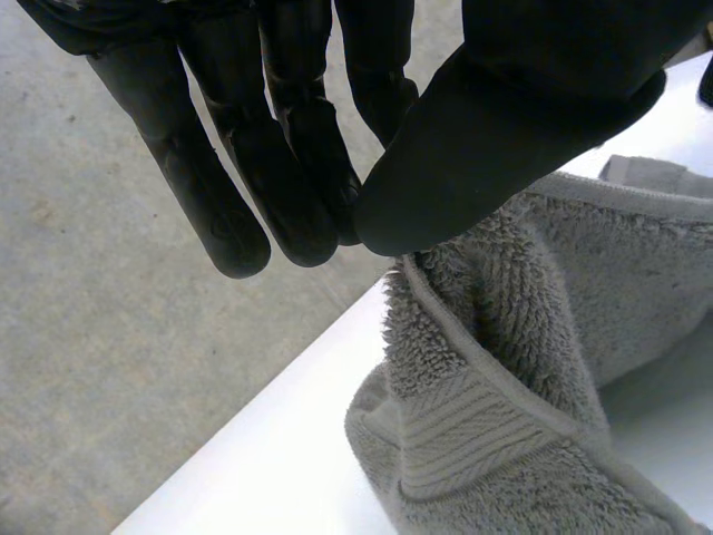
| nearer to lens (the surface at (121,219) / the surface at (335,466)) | the surface at (335,466) |
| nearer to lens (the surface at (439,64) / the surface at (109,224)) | the surface at (109,224) |
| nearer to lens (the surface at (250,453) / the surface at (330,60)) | the surface at (250,453) |
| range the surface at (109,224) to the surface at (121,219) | 0.7 inches |
